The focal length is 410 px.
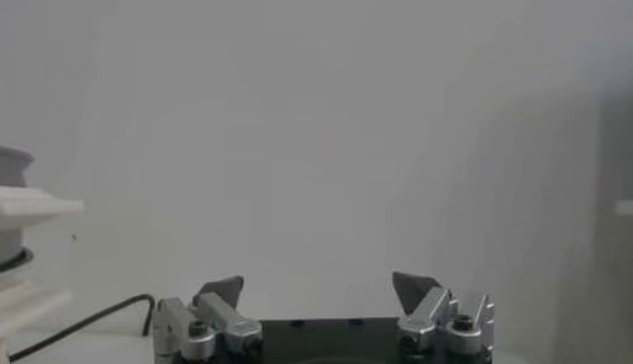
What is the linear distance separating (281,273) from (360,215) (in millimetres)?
134

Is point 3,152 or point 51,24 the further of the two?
point 51,24

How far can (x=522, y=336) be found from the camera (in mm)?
578

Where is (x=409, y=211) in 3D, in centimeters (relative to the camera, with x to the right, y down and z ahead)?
(12.9, 4.2, 57.0)

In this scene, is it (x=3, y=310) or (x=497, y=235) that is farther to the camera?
(x=497, y=235)

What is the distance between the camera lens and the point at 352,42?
0.572m

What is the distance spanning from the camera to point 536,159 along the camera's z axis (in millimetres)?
591

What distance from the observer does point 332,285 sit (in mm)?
548

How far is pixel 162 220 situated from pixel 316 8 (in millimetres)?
358

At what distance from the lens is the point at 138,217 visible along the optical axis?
0.527m

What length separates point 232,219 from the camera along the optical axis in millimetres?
542

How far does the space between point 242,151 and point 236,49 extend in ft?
0.461

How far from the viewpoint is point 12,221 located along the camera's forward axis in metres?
0.196

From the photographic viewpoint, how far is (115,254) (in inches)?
20.41

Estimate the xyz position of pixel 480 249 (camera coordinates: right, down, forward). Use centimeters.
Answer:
(23.2, 9.7, 57.7)

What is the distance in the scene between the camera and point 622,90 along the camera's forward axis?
2.015 ft

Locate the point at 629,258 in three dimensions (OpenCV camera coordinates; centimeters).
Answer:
(46.5, 11.4, 60.3)

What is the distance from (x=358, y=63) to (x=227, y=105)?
7.47 inches

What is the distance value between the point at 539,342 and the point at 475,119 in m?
0.334

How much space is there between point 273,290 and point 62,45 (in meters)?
0.439
